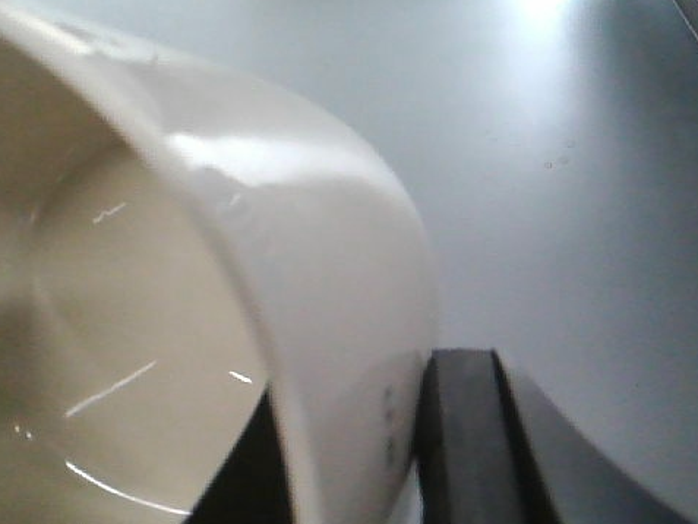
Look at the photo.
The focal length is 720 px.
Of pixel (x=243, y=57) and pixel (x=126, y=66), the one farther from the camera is pixel (x=243, y=57).
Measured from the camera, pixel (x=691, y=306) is 121 centimetres away.
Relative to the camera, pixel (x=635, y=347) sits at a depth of 118 centimetres.
